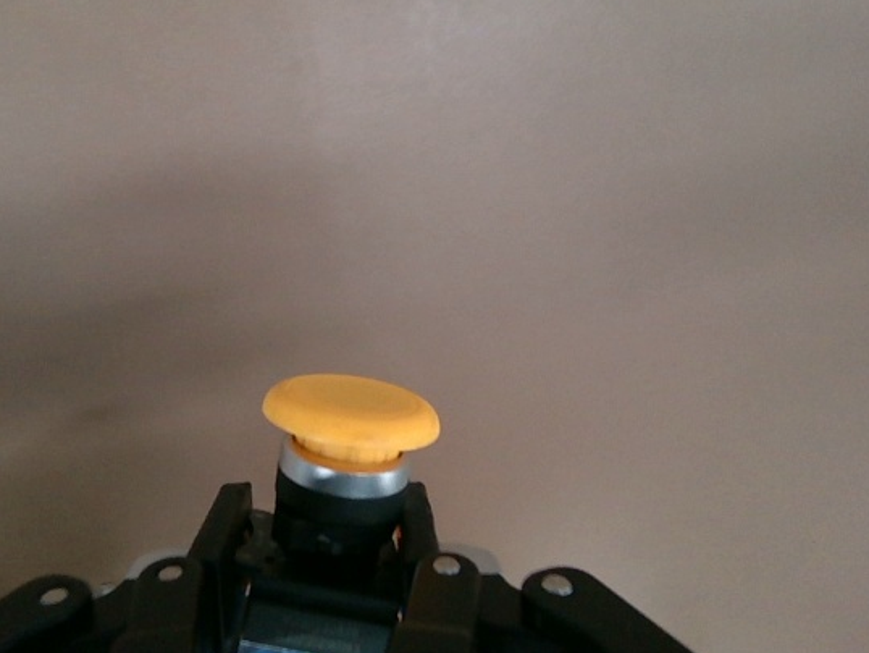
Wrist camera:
The actual length of the orange-yellow cap is close to 3.9 cm.
The orange-yellow cap lies at roughly 13.6 cm from the camera.
